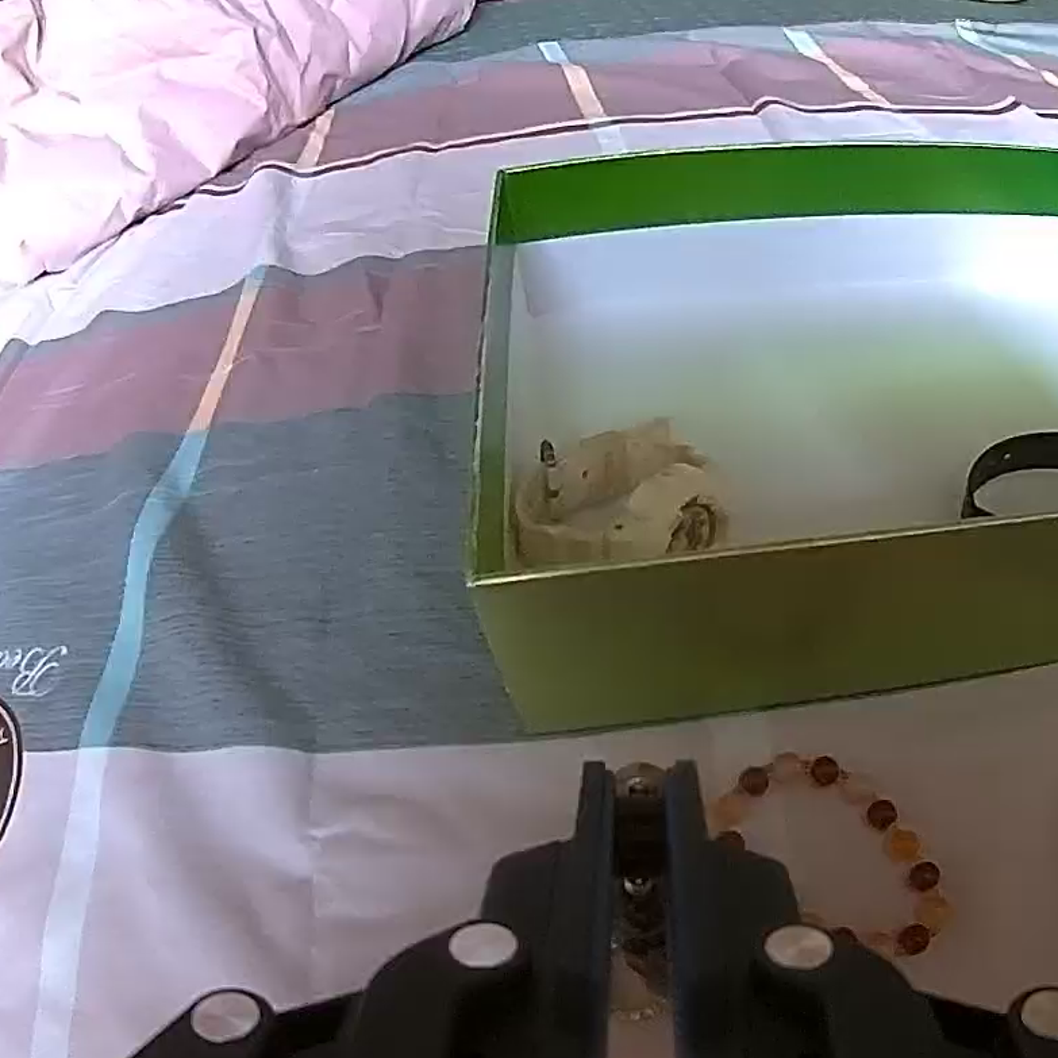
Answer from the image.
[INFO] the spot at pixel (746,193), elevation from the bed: 5.2 cm
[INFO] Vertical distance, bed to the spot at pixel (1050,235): 2.9 cm
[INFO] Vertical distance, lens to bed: 20.9 cm
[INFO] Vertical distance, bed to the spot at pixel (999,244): 2.4 cm
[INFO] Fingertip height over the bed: 8.5 cm
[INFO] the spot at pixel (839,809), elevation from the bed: 0.0 cm
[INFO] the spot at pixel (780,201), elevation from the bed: 4.8 cm
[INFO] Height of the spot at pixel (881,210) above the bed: 4.2 cm
